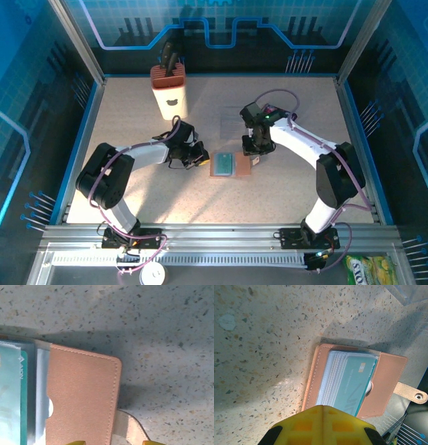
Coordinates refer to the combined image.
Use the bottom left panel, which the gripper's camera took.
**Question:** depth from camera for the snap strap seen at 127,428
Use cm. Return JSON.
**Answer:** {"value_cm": 15.3}

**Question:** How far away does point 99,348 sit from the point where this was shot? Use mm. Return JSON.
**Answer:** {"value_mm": 159}

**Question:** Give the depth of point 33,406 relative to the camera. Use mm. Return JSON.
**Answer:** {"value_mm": 165}

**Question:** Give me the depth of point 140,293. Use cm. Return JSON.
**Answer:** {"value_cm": 14.7}

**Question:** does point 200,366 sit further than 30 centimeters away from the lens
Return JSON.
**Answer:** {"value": false}

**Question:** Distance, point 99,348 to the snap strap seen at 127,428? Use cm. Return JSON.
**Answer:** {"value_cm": 6.8}

